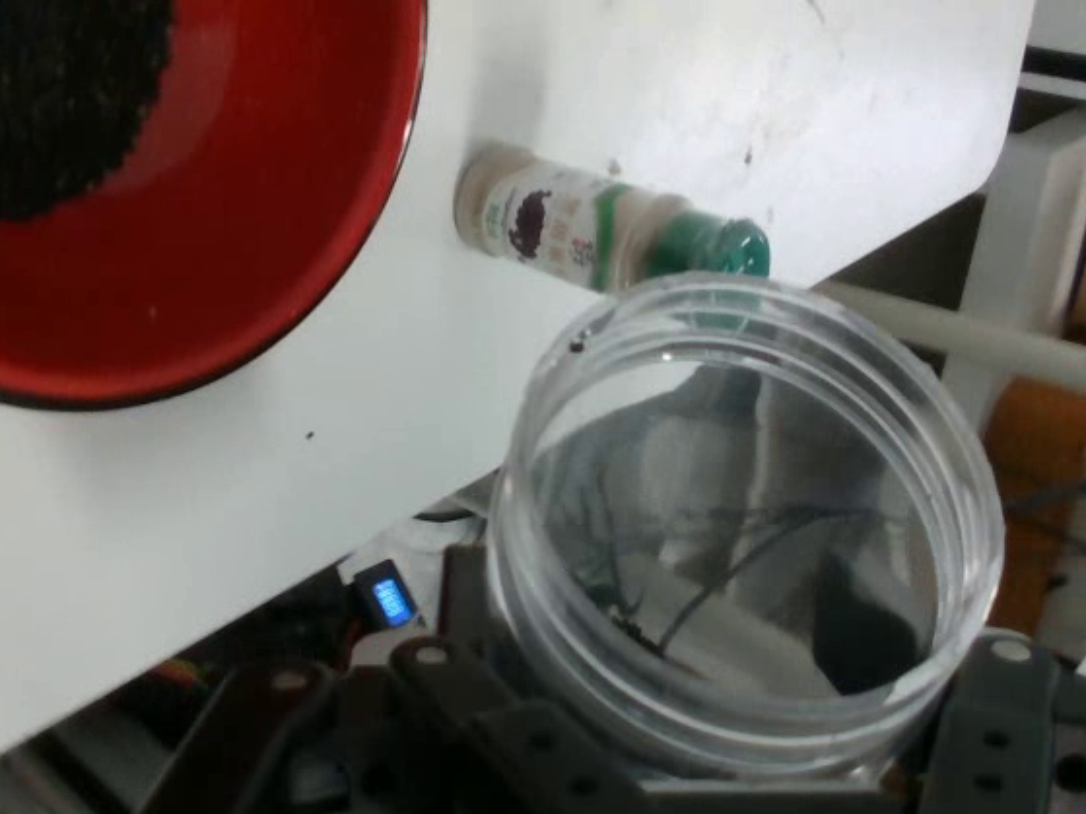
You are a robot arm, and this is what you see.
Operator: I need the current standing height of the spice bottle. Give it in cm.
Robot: 10.3
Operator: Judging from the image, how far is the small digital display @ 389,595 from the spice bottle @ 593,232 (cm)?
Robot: 49.5
